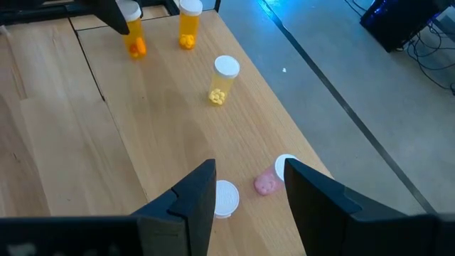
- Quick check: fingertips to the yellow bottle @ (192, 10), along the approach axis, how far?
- 19.7 centimetres.
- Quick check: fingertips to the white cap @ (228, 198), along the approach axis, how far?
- 4.8 centimetres.
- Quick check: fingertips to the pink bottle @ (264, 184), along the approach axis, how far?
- 10.5 centimetres.
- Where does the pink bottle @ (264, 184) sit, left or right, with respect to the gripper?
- Right.
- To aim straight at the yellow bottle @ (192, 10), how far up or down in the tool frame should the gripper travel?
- Up by 9.0 centimetres.
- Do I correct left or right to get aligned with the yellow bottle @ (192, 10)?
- Left.
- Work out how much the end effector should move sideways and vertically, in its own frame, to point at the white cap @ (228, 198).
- Left by 1.4 centimetres, down by 5.4 centimetres.
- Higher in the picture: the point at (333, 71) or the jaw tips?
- The point at (333, 71).
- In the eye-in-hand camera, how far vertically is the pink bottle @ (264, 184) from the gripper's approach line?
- Down by 8.1 centimetres.
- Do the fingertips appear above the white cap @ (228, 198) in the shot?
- Yes.
